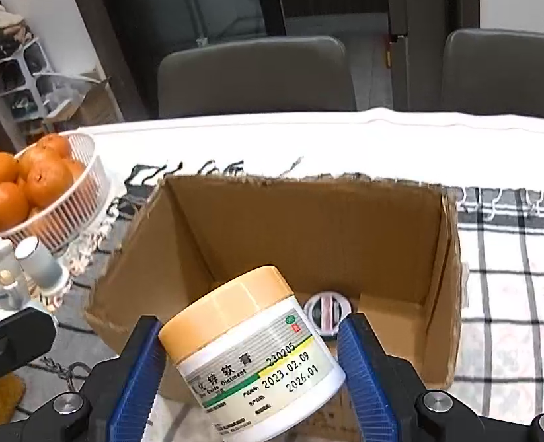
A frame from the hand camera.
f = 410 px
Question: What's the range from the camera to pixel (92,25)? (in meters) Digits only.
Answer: 1.52

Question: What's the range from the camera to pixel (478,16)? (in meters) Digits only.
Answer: 1.13

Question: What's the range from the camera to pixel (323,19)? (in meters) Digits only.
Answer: 3.06

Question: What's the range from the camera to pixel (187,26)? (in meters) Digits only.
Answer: 1.56

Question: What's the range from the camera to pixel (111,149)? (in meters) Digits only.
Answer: 0.71

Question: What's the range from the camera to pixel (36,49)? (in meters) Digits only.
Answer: 1.57

